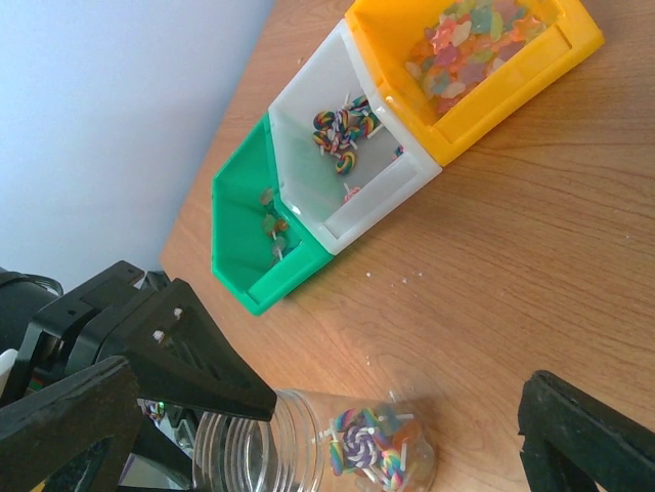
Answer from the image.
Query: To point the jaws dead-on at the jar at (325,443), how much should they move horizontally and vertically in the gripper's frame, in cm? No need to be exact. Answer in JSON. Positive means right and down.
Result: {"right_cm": 0, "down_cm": 10}
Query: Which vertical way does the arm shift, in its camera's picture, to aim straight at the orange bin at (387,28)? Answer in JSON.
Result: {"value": "up"}
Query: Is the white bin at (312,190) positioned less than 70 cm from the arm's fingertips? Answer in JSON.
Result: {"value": true}
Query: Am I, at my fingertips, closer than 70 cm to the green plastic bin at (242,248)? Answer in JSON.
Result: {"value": true}
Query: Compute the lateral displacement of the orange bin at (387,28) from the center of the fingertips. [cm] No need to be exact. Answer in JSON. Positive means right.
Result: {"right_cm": 5}
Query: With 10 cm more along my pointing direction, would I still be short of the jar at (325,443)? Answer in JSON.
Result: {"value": false}
